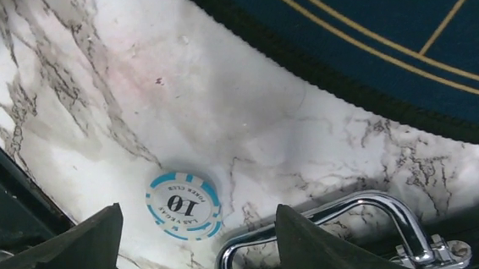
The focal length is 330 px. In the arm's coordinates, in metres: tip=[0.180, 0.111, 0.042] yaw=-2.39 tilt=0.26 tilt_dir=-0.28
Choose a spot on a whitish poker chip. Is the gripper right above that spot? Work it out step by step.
Whitish poker chip: pixel (183, 202)
Spot straight below the gripper: (206, 177)
Gap right in the picture ≈ -0.012 m
Gap up in the picture ≈ -0.017 m
Picture right, in the arm's axes = (cos(yaw), sin(yaw)) = (cos(-2.39), sin(-2.39)) = (-0.731, -0.683)
Picture up, in the arm's axes = (-sin(yaw), cos(yaw)) = (0.683, -0.731)
Move = gap right × picture right + gap up × picture up = -0.012 × (-0.731, -0.683) + (-0.017) × (0.683, -0.731) = (-0.003, 0.021) m
New position = tip + move = (0.180, 0.111) + (-0.003, 0.021) = (0.177, 0.132) m
Length of the move = √((-0.003)² + 0.021²) = 0.021 m
Lined up (within 0.02 m)? 0.021 ≥ 0.02, so no
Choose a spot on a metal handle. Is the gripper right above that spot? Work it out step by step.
Metal handle: pixel (420, 251)
Spot straight below the gripper: (206, 177)
Gap right in the picture ≈ 0.100 m
Gap up in the picture ≈ -0.013 m
Picture right, in the arm's axes = (cos(yaw), sin(yaw)) = (cos(-2.39), sin(-2.39)) = (-0.731, -0.683)
Picture up, in the arm's axes = (-sin(yaw), cos(yaw)) = (0.683, -0.731)
Move = gap right × picture right + gap up × picture up = 0.100 × (-0.731, -0.683) + (-0.013) × (0.683, -0.731) = (-0.082, -0.059) m
New position = tip + move = (0.180, 0.111) + (-0.082, -0.059) = (0.098, 0.052) m
Length of the move = √((-0.082)² + (-0.059)²) = 0.101 m
Lined up (within 0.02 m)? 0.101 ≥ 0.02, so no
